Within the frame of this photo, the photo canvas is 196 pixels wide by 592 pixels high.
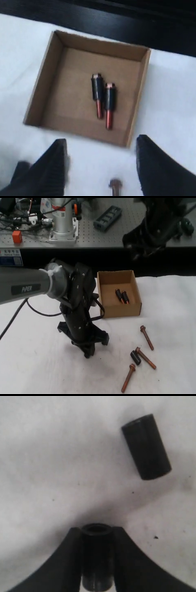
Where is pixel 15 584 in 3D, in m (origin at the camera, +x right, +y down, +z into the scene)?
(-0.049, 0.053, 0.122)

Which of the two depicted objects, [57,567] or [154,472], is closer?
[57,567]

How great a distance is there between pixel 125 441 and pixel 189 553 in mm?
94

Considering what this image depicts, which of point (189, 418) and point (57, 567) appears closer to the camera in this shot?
point (57, 567)

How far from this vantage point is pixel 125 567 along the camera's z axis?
0.253 ft

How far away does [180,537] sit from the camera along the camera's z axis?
0.145 m

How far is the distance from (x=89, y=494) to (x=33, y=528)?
0.037 m

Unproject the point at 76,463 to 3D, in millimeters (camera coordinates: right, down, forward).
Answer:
(-12, -17, 115)

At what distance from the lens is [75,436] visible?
111 mm

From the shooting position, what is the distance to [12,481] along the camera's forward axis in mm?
108

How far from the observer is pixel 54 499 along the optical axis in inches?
4.59

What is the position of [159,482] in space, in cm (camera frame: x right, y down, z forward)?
(4.0, -0.7, 13.1)

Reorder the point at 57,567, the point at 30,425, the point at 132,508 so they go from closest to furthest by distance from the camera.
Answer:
1. the point at 57,567
2. the point at 30,425
3. the point at 132,508

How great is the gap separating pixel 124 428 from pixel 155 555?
0.089 metres

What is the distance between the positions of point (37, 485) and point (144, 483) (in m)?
0.065

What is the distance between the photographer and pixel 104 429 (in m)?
0.114

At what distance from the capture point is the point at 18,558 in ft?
0.391

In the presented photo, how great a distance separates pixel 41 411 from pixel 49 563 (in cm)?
7.4

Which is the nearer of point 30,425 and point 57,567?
point 57,567

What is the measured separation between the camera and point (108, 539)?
0.107 meters

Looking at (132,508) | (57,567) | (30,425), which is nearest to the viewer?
(57,567)

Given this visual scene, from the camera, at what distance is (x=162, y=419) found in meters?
0.121

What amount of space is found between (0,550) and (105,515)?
63 mm
